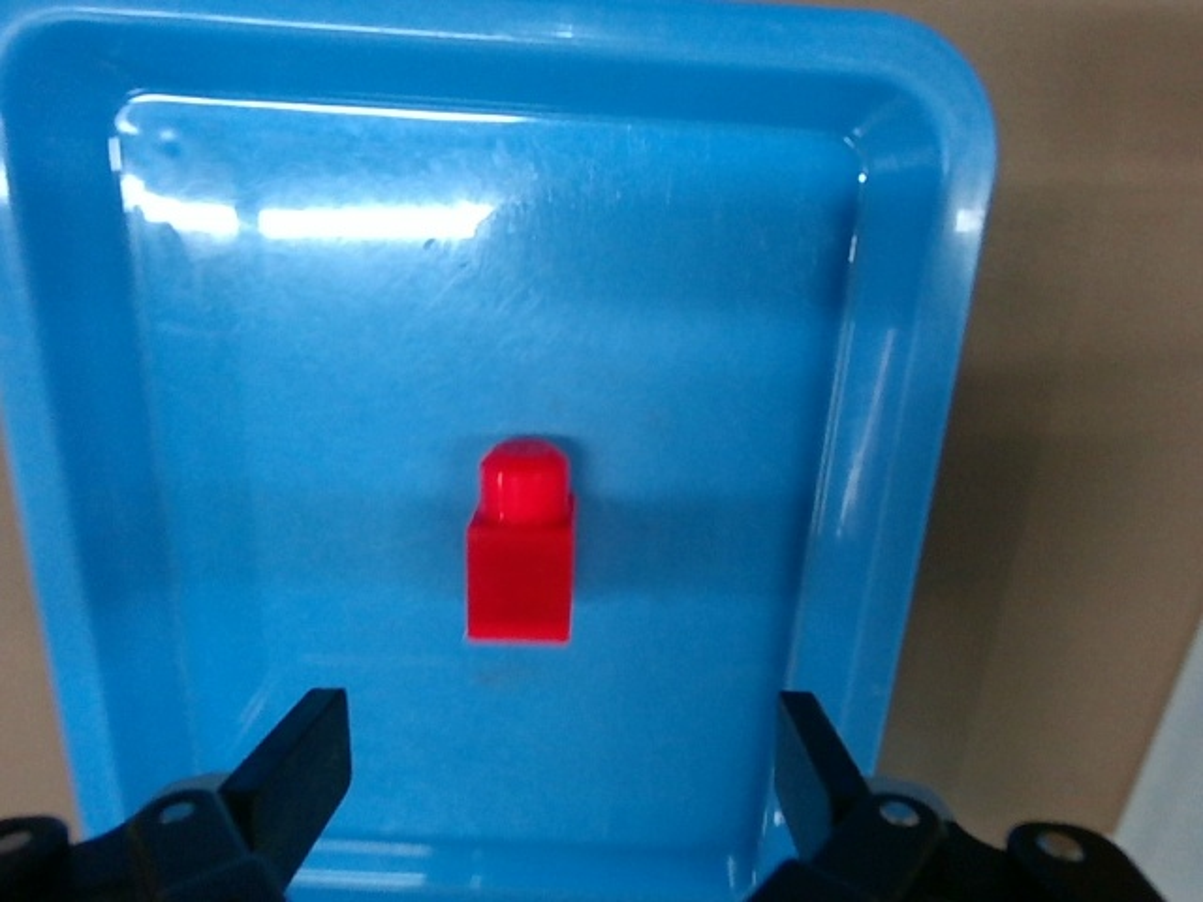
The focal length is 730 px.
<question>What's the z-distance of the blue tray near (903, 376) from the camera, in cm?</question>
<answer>Looks like 20.5cm.</answer>
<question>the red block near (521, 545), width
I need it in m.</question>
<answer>Best guess: 0.031m.</answer>
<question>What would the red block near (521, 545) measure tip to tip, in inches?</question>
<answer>Around 2.4in, longest side.</answer>
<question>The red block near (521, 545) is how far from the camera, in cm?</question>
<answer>About 21.1cm.</answer>
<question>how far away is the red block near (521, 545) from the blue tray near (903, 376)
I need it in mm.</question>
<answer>About 119mm, straight-line.</answer>
